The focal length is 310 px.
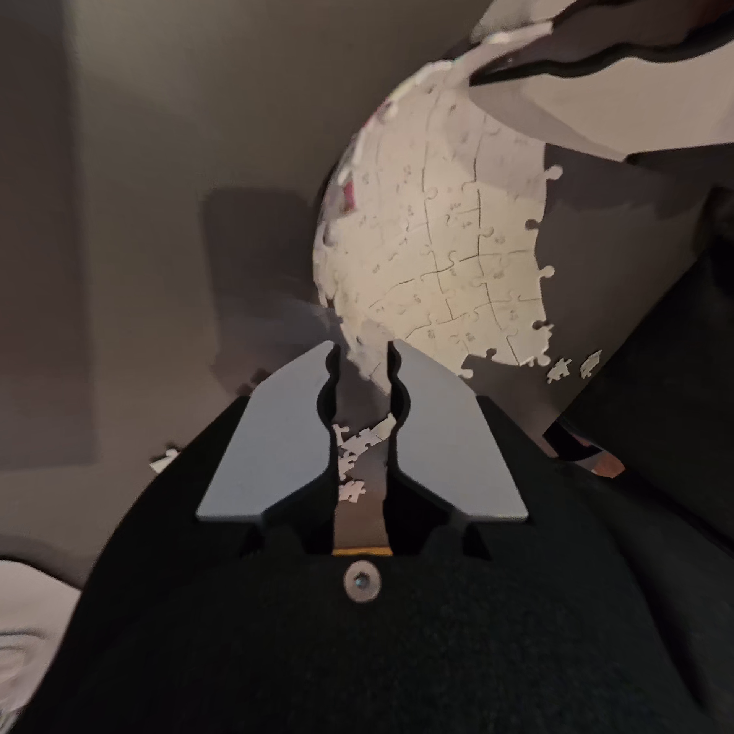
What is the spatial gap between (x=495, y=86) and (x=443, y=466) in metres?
0.119

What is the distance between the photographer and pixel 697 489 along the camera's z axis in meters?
0.308

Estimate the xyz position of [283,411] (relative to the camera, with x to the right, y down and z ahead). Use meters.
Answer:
(-0.024, 0.013, 0.088)

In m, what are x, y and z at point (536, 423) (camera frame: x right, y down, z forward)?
(0.228, 0.077, 0.416)

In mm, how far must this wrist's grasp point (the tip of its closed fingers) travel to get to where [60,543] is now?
239

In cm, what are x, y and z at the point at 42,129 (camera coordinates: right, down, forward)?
(-10.5, -7.7, 9.9)

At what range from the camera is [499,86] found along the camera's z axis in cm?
9.8

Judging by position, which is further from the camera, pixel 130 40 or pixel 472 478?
pixel 130 40

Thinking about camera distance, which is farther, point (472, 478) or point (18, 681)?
point (18, 681)

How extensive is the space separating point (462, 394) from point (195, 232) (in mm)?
129

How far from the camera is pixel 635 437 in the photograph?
0.359 metres

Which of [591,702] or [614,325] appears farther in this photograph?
[614,325]

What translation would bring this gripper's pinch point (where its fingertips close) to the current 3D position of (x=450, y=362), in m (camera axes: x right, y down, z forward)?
(0.051, 0.007, 0.040)

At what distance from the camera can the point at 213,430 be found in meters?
0.082

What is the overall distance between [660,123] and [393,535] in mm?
426

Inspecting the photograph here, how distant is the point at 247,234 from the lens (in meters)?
0.141

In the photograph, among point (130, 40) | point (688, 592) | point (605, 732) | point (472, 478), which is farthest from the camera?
point (688, 592)

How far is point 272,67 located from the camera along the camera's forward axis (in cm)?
11.3

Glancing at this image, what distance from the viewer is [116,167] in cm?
11.1

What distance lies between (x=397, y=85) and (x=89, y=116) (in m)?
0.115

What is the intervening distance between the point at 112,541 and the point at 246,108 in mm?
143

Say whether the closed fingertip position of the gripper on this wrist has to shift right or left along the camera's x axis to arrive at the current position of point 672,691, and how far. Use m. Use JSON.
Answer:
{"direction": "right", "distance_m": 0.043}

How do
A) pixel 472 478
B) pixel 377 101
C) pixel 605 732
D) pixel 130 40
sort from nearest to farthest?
pixel 605 732 < pixel 472 478 < pixel 130 40 < pixel 377 101

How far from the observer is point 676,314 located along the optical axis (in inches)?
13.47

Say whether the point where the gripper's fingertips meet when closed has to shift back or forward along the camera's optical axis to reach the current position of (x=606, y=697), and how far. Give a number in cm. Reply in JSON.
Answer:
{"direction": "back", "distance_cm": 10.5}

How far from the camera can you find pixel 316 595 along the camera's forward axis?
0.156ft

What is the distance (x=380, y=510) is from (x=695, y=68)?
1.285ft
